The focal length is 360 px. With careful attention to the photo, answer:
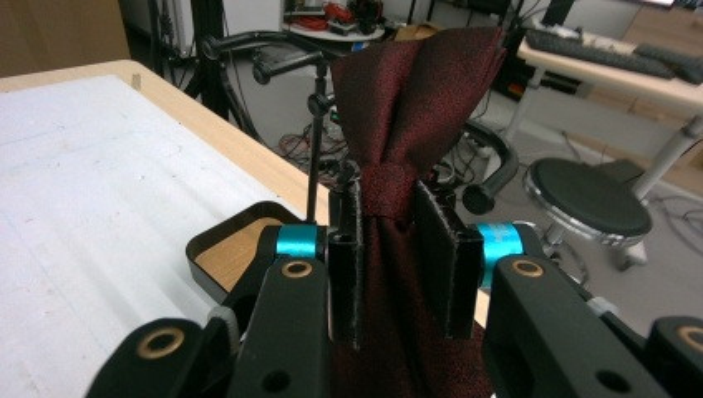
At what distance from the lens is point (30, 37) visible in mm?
1464

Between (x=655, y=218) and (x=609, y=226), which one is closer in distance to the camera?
(x=609, y=226)

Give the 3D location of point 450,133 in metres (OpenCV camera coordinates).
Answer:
(0.032, -0.021, 0.115)

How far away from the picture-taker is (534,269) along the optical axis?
2.76 inches

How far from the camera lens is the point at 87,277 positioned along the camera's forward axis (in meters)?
0.293

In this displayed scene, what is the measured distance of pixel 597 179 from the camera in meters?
1.001

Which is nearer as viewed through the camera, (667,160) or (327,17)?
(667,160)

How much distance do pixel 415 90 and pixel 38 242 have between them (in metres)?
0.359

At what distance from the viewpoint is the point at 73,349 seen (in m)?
0.249

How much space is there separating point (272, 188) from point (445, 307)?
1.195 feet

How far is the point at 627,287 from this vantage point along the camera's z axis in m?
1.328

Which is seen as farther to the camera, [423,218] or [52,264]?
[52,264]

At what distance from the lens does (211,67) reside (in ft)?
4.371

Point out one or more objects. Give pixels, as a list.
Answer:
- dark red bow tie (415, 92)

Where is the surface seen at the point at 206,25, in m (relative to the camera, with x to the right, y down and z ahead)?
(-0.504, -0.602, 1.248)

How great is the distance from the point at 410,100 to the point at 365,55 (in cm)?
2.4

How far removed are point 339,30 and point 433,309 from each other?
2.846 m

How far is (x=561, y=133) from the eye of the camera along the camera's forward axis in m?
2.216
